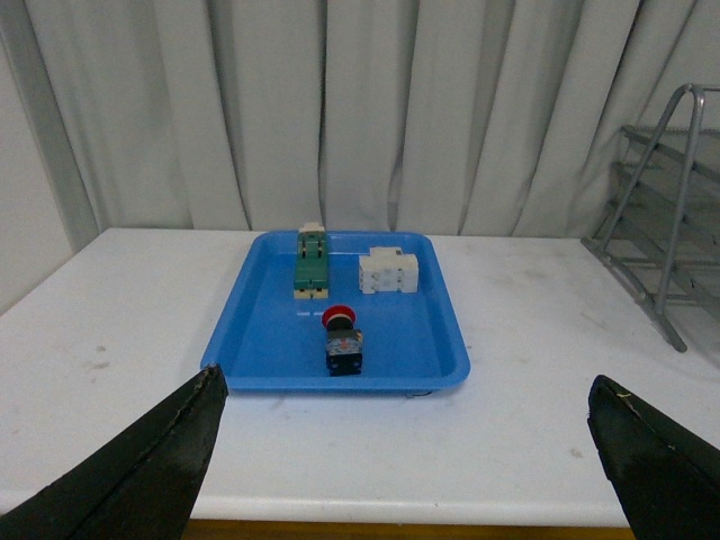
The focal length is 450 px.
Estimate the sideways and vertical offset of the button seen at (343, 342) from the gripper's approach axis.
2.5 cm to the left / 22.3 cm down

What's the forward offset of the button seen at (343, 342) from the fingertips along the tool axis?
29.2 cm

